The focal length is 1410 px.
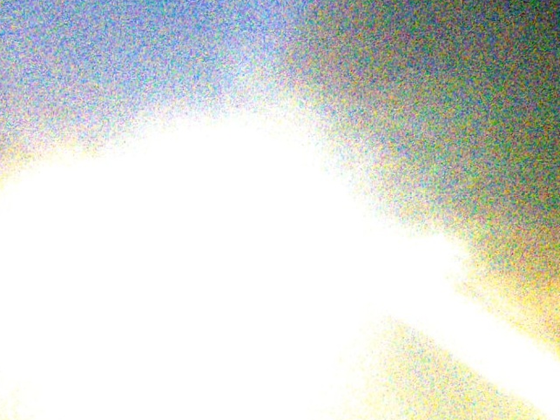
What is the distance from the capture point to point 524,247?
3123 cm

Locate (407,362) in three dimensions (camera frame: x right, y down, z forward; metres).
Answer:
(1.33, 1.52, 14.60)

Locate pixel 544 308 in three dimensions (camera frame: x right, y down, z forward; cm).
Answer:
(399, 141, 2100)

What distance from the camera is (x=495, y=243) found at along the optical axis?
35289 millimetres

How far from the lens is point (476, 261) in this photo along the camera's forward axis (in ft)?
109

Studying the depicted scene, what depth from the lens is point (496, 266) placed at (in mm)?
30132

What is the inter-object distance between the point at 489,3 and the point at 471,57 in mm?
13163

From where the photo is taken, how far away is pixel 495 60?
47.3m

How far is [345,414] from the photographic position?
1095 cm

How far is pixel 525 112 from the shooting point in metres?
48.3

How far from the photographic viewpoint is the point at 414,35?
54635mm

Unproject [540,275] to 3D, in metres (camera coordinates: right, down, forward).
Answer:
(4.68, 1.12, 25.06)

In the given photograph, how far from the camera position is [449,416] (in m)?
10.8
